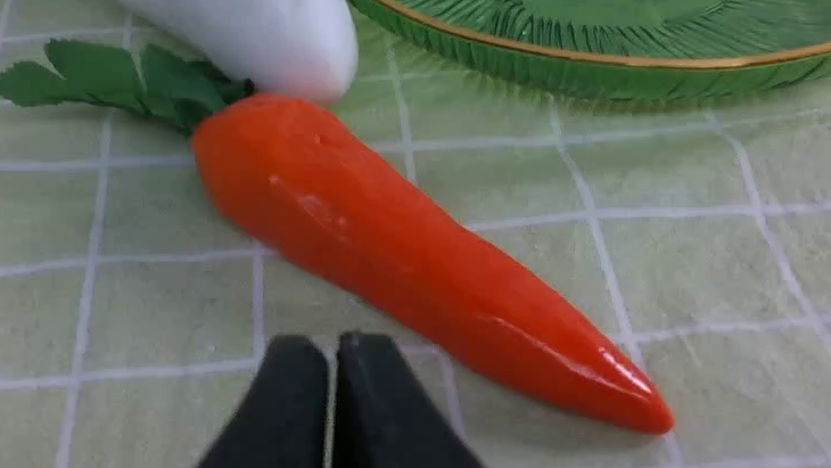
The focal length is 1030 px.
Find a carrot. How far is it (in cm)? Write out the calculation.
Location: (301, 185)
Endpoints: (57, 41), (654, 386)
Apparent size = √((654 − 57)² + (386 − 41)²) = 690 px
True size ≈ 19.5 cm
Distance from the camera = focal length × true size ÷ apparent size = 1030 × 19.5 ÷ 690 = 29.1 cm
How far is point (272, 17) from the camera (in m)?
0.307
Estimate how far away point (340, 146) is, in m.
0.278
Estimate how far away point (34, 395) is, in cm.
26.3
